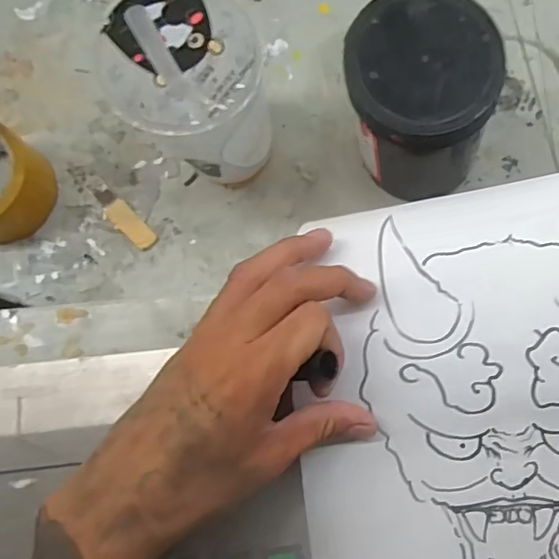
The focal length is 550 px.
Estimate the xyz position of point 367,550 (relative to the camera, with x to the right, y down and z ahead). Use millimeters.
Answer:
(53, 163, 313)

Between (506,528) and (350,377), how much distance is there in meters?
0.130

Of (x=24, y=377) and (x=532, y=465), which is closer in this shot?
(x=532, y=465)

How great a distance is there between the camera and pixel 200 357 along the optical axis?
0.280m

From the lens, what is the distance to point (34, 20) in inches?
25.38

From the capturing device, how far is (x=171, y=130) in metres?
0.426

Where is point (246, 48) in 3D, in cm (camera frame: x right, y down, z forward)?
(-1.6, -16.2, 43.3)

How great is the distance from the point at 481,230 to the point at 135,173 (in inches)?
14.47

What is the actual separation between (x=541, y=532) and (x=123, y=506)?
0.227 metres

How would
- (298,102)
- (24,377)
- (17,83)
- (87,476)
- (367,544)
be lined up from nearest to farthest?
(87,476) → (367,544) → (24,377) → (298,102) → (17,83)

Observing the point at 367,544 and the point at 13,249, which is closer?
the point at 367,544

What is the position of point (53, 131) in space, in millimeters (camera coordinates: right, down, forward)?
(-201, -135, 615)

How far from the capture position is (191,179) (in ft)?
1.895

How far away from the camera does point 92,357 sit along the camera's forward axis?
1.166 feet

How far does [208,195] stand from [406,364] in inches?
12.46

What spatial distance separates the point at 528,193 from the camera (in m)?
0.341

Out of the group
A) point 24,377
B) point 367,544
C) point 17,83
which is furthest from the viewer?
point 17,83

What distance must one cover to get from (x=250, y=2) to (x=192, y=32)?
0.197 metres

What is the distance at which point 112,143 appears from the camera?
60.2 cm

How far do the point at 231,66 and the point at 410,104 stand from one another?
5.12 inches

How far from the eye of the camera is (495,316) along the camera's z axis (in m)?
0.307

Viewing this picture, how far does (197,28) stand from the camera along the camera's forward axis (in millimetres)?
443

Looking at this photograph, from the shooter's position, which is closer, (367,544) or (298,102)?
(367,544)
